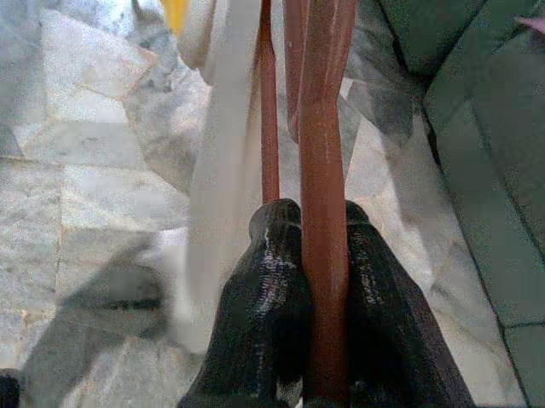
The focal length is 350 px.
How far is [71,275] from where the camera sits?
65.9 centimetres

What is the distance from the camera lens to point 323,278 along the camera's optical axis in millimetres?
63

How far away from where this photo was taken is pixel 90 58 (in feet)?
2.934

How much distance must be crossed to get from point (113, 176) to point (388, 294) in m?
0.813

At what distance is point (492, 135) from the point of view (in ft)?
2.647

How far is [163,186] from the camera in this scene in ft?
2.605

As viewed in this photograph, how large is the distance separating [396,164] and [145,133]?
696 mm

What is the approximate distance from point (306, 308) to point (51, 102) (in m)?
0.961

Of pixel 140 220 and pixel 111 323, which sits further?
pixel 140 220

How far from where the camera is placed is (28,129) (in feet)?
2.530

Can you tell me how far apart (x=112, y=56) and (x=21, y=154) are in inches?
14.01

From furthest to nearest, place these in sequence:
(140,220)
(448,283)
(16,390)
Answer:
(448,283) → (140,220) → (16,390)

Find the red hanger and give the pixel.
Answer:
[323,170]

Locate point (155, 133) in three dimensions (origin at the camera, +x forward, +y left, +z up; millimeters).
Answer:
(848, 289, 175)

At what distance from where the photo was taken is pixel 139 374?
0.616 metres

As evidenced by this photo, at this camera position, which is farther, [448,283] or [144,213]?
[448,283]

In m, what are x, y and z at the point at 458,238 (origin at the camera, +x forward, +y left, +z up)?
(0.952, -0.519, -0.098)

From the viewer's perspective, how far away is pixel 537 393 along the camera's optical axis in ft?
2.515
